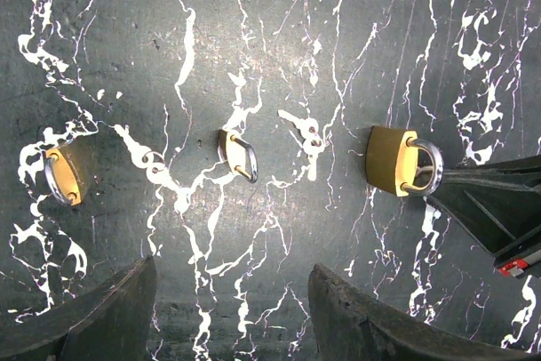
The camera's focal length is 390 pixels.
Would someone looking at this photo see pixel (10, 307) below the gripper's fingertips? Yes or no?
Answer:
Yes
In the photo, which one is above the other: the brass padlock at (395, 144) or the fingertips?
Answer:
The brass padlock at (395, 144)
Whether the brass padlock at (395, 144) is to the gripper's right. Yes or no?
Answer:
Yes
